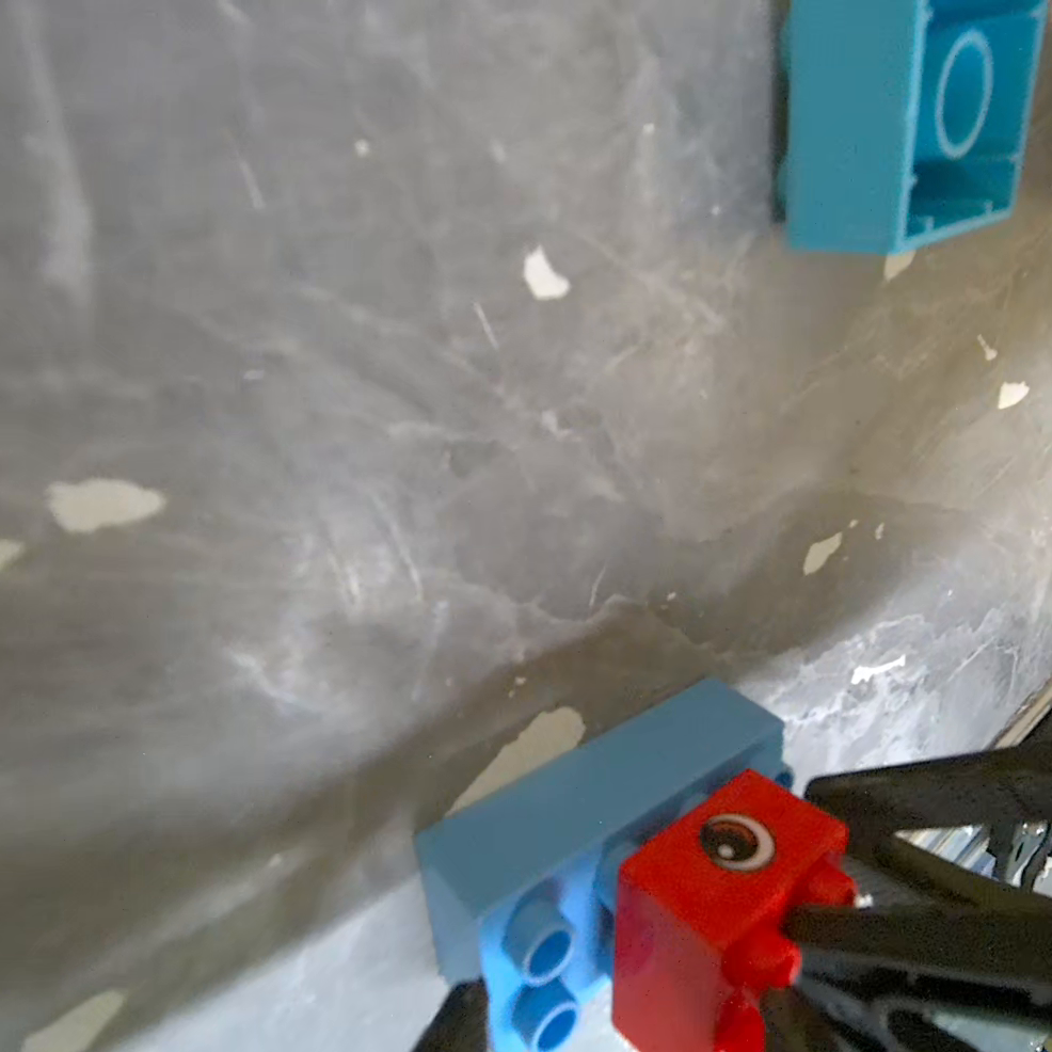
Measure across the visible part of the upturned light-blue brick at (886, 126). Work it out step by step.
Real span ~ 3.7 cm
Edge pixels: (783, 125), (1027, 129)
Apparent span = sqrt((1027 - 783)**2 + (129 - 125)**2) = 244 px
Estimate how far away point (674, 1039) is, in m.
0.105
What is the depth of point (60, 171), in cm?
5.9
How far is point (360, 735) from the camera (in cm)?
9.5
